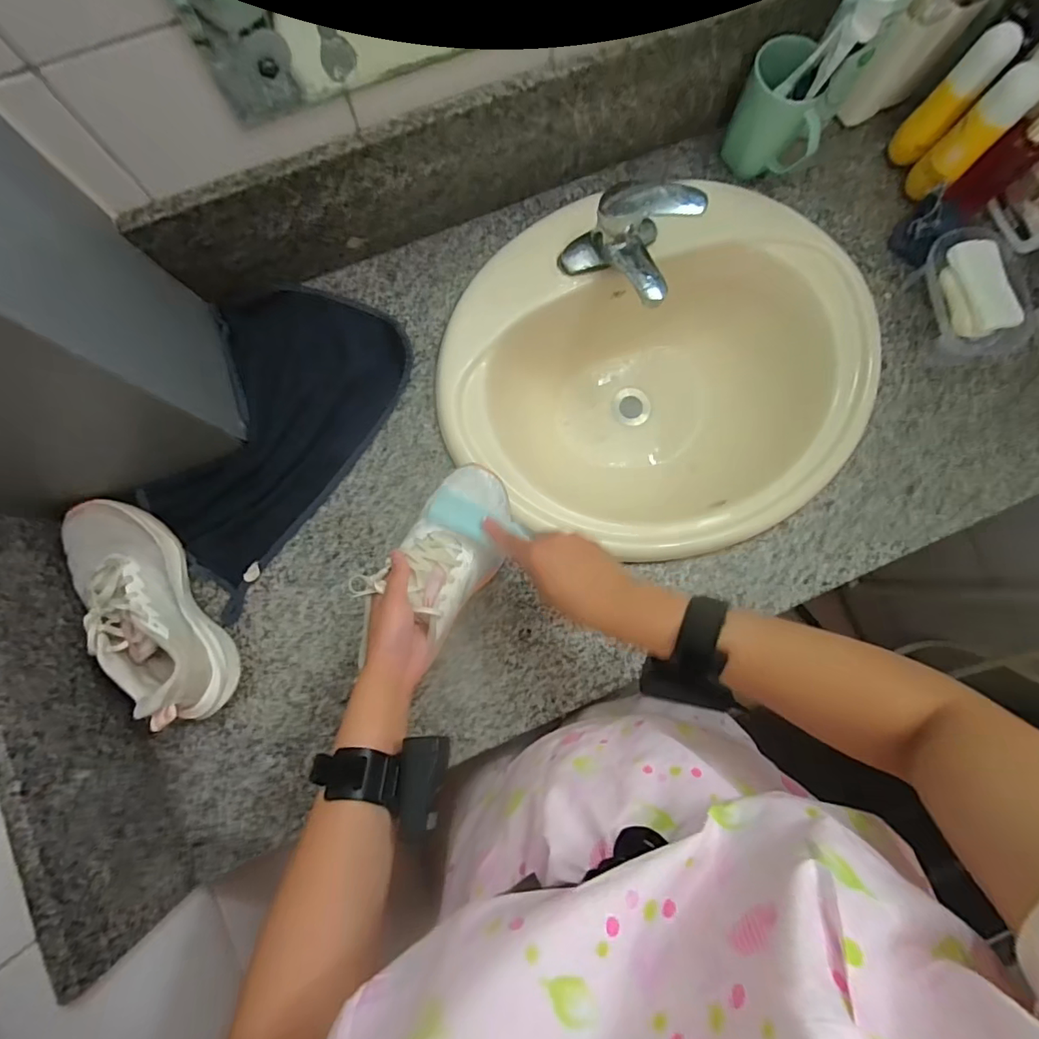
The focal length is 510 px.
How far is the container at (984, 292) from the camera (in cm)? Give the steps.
Edge pixels: (964, 227), (995, 357)
Real size across the line of sight ≈ 15.7 cm
Apparent size = sqrt((995 - 964)^2 + (357 - 227)^2) = 134 px
Depth = focal length * real size / apparent size = 510 * 15.7 / 134 = 59.8 cm
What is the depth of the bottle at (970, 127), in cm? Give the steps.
Edge pixels: (905, 196), (1038, 72)
Real size across the line of sight ≈ 20.8 cm
Apparent size = sqrt((1038 - 905)^2 + (196 - 72)^2) = 182 px
Depth = focal length * real size / apparent size = 510 * 20.8 / 182 = 58.3 cm
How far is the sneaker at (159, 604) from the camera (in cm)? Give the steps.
Edge pixels: (81, 503), (200, 721)
Real size across the line of sight ≈ 25.3 cm
Apparent size = sqrt((200 - 81)^2 + (721 - 503)^2) = 248 px
Depth = focal length * real size / apparent size = 510 * 25.3 / 248 = 52.0 cm
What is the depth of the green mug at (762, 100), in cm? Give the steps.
Edge pixels: (802, 35), (745, 181)
Real size across the line of sight ≈ 18.4 cm
Apparent size = sqrt((802 - 745)^2 + (181 - 35)^2) = 157 px
Depth = focal length * real size / apparent size = 510 * 18.4 / 157 = 59.8 cm
